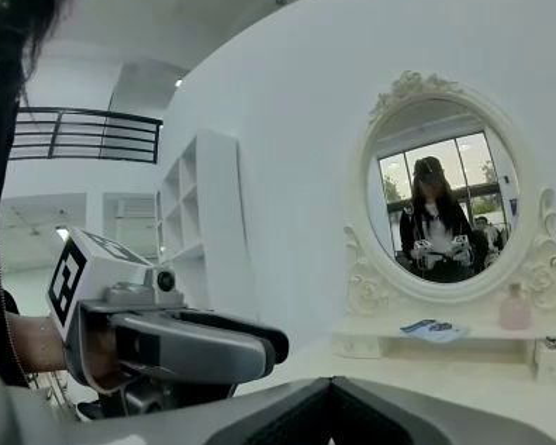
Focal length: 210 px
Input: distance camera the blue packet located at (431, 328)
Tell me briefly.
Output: Maybe 37.4 centimetres.
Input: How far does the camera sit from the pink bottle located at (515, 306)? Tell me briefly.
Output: Maybe 24.7 centimetres.
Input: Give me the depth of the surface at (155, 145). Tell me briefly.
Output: 356.3 centimetres or so.
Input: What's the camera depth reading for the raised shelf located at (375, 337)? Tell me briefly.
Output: Somewhere near 46.7 centimetres.
